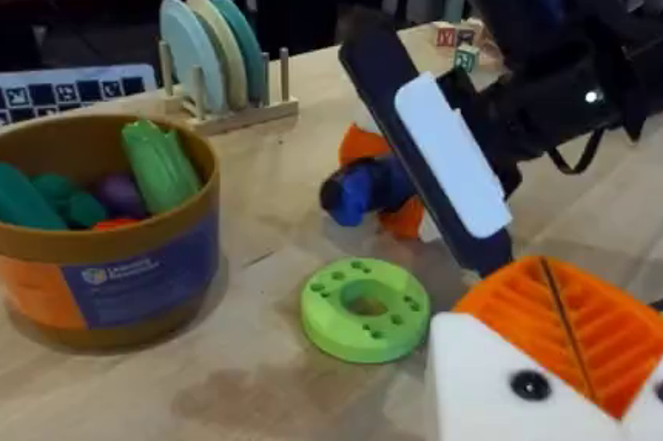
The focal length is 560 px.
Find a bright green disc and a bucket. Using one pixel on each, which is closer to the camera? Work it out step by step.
Bright green disc: at (366, 298), depth ≈ 40.7 cm
Bucket: at (105, 286), depth ≈ 30.3 cm
Compare the depths: 30.3 < 40.7
Closer to the camera: bucket
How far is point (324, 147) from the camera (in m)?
0.590
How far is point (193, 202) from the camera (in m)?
0.313
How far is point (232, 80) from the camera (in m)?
0.555
